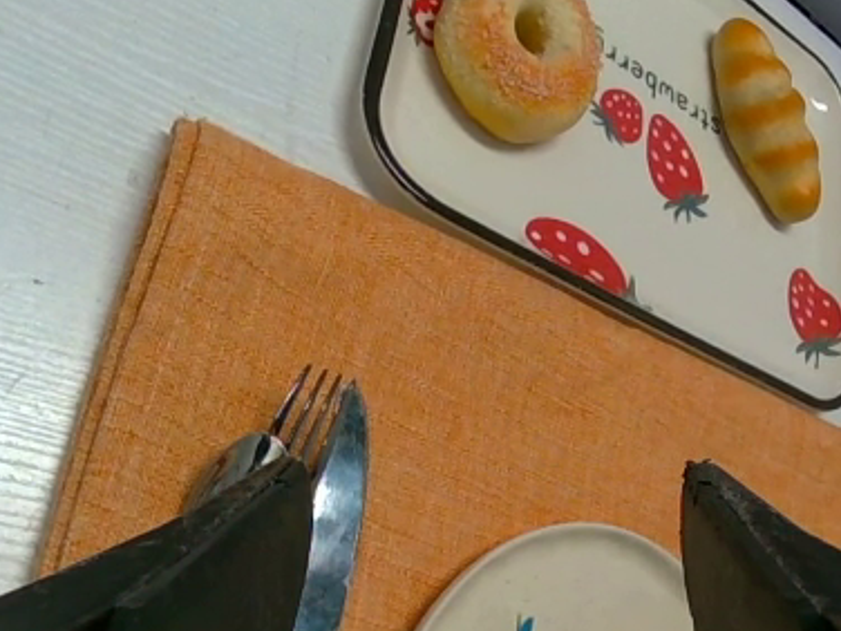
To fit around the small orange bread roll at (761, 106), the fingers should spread five centimetres.
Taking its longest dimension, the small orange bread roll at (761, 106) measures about thirteen centimetres.
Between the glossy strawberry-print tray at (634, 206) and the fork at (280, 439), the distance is twenty-five centimetres.
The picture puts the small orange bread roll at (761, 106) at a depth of fifty-two centimetres.
